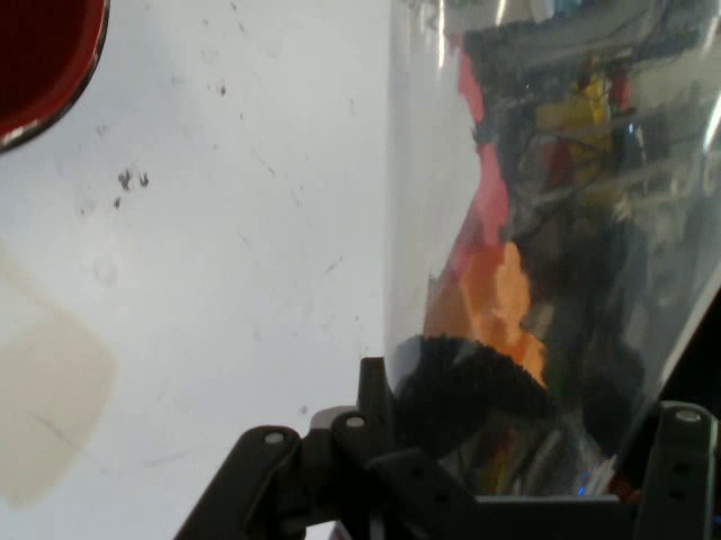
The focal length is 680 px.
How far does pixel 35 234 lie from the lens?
257mm

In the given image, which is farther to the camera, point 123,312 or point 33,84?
point 123,312

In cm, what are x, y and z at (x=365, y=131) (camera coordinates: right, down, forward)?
(0.4, -10.4, 50.3)

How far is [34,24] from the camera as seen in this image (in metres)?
0.221

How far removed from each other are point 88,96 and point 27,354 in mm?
112

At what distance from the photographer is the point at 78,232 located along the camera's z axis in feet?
0.895

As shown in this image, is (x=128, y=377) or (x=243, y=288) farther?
(x=243, y=288)

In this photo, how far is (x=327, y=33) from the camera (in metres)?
0.474

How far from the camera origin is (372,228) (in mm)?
489

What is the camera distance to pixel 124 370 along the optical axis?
283 mm

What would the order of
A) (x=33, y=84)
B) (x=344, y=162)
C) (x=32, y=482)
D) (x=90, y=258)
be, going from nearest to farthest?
(x=33, y=84), (x=32, y=482), (x=90, y=258), (x=344, y=162)

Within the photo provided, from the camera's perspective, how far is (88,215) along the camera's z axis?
27.8cm

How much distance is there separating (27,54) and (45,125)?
0.112 ft

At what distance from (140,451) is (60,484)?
3.8cm

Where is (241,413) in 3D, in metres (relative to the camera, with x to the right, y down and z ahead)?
(-0.059, 0.071, 0.341)

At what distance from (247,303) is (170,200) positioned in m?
0.069

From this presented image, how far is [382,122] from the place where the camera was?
1.739 ft
